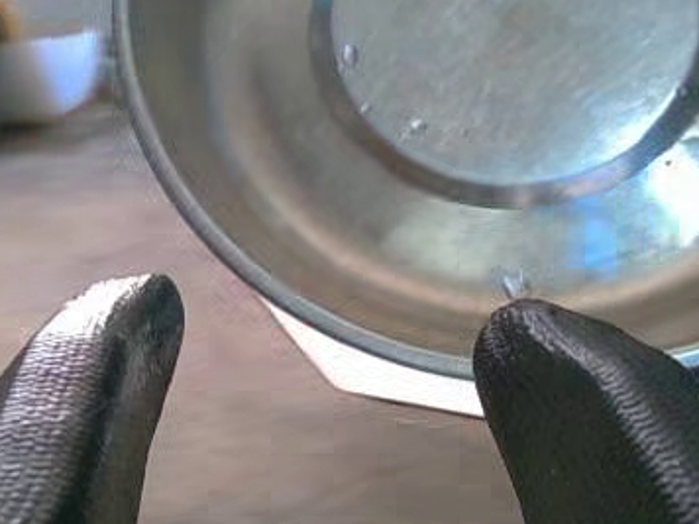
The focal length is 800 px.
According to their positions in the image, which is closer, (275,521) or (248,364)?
(275,521)

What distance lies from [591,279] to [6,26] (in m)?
0.416

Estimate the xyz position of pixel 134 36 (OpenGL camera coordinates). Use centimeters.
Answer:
(-4.5, 4.7, -16.1)

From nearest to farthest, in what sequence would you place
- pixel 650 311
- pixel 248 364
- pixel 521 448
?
pixel 521 448 < pixel 650 311 < pixel 248 364

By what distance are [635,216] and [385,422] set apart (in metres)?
0.073

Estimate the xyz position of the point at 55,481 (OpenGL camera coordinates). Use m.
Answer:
(-0.023, -0.017, -0.060)

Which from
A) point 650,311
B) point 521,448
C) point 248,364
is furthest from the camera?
point 248,364

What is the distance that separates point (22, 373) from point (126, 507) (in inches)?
0.64

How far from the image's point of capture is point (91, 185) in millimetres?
393

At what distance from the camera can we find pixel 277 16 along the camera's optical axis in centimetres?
18.0

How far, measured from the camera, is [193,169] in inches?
6.13

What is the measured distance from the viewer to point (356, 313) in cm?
16.0

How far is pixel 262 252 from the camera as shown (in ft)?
0.511

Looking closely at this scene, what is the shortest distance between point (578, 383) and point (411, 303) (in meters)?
0.088

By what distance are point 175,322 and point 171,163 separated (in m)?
0.056

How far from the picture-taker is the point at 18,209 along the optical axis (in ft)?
1.198

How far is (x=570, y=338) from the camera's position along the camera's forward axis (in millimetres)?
88

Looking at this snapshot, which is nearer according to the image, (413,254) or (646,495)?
(646,495)

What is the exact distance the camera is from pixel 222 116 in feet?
0.560

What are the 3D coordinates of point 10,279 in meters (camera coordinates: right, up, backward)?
(-0.128, -0.007, -0.291)

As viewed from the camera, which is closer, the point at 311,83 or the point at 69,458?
the point at 69,458

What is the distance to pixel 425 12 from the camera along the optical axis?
0.595ft

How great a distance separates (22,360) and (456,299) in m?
0.109
